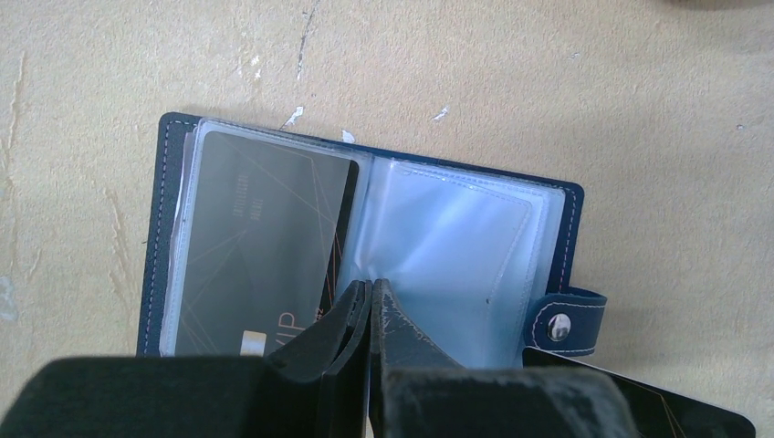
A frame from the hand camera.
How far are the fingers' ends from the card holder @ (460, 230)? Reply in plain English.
Measured from the fingertips, the card holder @ (460, 230) is 4.0 cm away.
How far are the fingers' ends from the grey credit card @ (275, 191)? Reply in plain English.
Measured from the fingertips, the grey credit card @ (275, 191) is 5.0 cm away.
